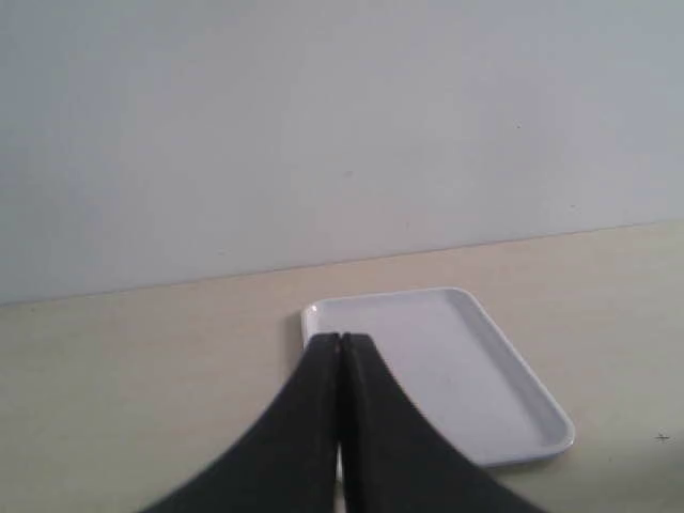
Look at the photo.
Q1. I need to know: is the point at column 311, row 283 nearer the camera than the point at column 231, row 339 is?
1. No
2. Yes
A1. 1

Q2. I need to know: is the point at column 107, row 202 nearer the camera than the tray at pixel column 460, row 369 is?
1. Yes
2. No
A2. 2

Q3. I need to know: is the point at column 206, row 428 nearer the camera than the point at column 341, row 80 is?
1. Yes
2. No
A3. 1

